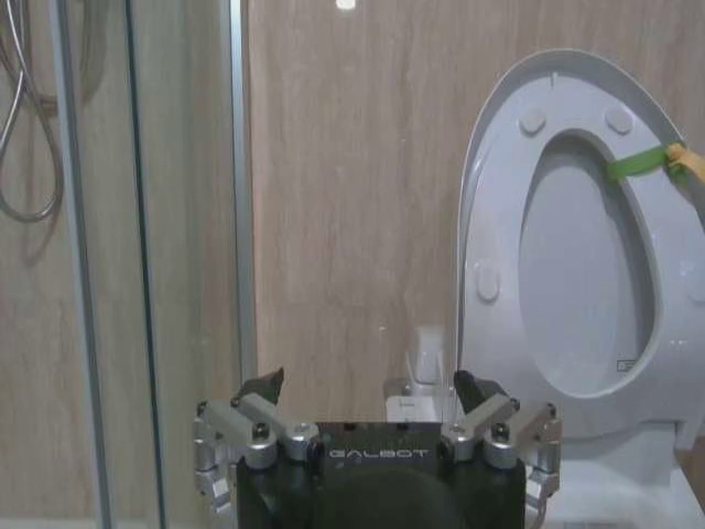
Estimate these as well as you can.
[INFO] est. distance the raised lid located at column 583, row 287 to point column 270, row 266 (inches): 25
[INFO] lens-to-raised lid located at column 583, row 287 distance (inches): 23
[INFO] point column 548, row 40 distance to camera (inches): 31
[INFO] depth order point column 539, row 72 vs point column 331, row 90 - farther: point column 331, row 90
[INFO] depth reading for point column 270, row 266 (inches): 32
